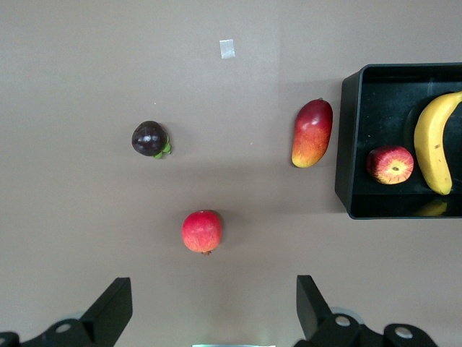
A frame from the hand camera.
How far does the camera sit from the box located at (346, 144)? Roughly 18 inches.
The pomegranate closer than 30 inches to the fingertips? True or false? True.
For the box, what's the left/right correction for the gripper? Right: 8 inches.
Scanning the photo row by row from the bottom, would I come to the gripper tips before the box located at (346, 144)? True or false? True.
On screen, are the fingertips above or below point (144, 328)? Above.
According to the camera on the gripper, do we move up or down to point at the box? Up.
